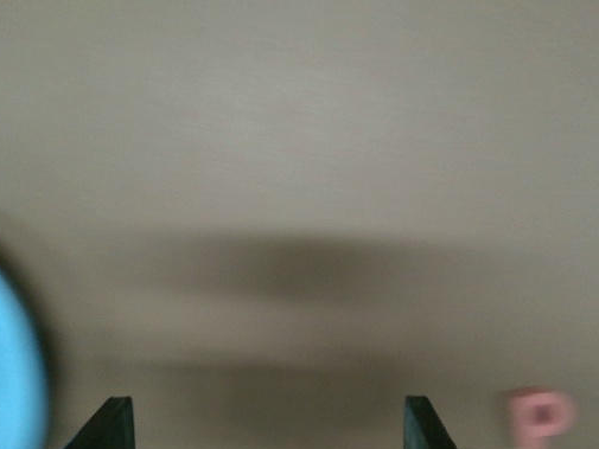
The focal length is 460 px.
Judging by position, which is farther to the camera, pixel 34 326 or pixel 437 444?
pixel 34 326

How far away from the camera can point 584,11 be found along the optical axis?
221 mm

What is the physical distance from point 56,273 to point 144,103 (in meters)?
0.098

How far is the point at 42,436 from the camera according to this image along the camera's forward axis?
0.790ft

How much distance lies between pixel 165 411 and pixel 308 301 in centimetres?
9.7

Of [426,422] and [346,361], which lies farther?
[346,361]

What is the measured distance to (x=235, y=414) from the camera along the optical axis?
0.791 feet

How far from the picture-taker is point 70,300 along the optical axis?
0.772 feet

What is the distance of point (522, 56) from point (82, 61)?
21.5cm

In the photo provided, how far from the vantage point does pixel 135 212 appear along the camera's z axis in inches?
9.11

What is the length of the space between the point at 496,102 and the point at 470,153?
0.027 m

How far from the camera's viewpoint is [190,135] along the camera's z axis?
0.748 ft

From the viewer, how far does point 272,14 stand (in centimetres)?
22.2

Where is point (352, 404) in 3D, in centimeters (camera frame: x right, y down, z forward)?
(2.8, 9.5, 24.0)

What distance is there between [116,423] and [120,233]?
4.64 inches

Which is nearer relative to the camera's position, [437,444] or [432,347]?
[437,444]

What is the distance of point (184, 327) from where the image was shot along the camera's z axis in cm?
23.7

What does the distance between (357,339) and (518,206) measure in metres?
0.106

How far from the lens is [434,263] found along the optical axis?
9.18 inches

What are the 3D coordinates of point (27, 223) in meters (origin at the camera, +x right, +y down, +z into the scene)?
(-0.138, -0.001, 0.232)

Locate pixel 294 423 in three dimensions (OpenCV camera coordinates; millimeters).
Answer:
(-2, 106, 242)
